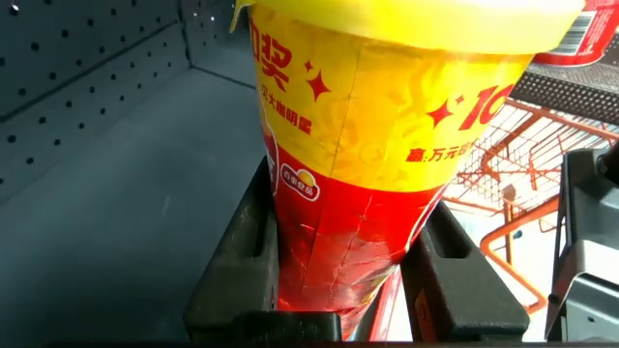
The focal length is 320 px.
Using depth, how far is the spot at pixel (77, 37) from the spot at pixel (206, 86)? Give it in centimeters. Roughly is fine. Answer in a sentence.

The straight-line distance between the spot at pixel (77, 37) and the spot at pixel (206, 86) is 14 centimeters.

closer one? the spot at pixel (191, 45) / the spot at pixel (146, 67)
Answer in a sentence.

Weighing the spot at pixel (191, 45) against the spot at pixel (146, 67) for camera distance, the nearer is the spot at pixel (146, 67).

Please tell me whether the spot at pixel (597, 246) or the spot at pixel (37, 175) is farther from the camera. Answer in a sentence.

Comparing the spot at pixel (37, 175) and the spot at pixel (597, 246), the more distant object is the spot at pixel (597, 246).

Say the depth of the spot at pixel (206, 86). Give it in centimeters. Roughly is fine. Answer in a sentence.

The spot at pixel (206, 86) appears at a camera distance of 37 centimeters.

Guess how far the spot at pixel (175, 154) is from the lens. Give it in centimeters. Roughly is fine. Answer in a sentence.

The camera is separated from the spot at pixel (175, 154) by 30 centimeters.

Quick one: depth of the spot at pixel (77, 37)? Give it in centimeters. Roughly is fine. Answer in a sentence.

From the viewpoint of this photo, the spot at pixel (77, 37) is 25 centimeters away.

